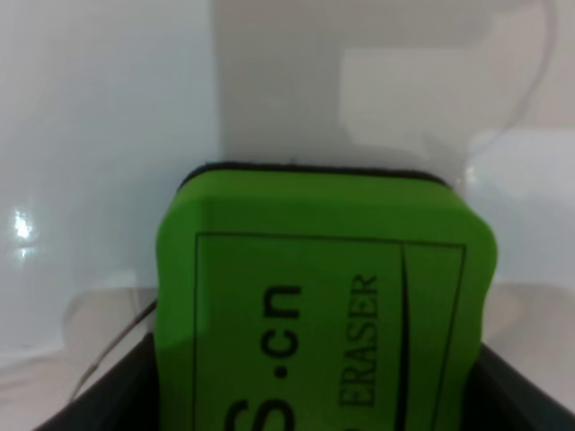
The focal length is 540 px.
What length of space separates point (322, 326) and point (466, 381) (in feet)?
0.087

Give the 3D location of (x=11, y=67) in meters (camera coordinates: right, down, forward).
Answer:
(-0.049, -0.026, 0.095)

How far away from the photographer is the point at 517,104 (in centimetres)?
10.0

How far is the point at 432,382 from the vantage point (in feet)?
0.303

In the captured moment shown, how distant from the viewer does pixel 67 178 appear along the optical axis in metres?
0.103

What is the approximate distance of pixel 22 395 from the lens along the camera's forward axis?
124mm

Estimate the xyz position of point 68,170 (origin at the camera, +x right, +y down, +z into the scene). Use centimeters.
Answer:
(-4.2, -0.9, 10.3)

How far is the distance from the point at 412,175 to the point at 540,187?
0.025 meters

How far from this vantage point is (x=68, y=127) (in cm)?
10.0

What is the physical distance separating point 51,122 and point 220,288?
0.146ft

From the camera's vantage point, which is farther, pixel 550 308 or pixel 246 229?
pixel 550 308

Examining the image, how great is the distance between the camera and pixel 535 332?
12.1 centimetres

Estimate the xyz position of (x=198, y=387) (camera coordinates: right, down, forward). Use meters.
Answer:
(-0.016, 0.028, 0.091)

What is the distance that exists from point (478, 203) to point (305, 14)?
4.9 centimetres

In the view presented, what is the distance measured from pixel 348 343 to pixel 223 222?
0.029 m

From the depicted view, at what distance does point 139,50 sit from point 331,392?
6.7 cm

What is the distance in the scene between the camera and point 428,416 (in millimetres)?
94

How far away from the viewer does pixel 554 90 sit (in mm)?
99

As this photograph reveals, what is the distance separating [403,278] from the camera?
88 millimetres
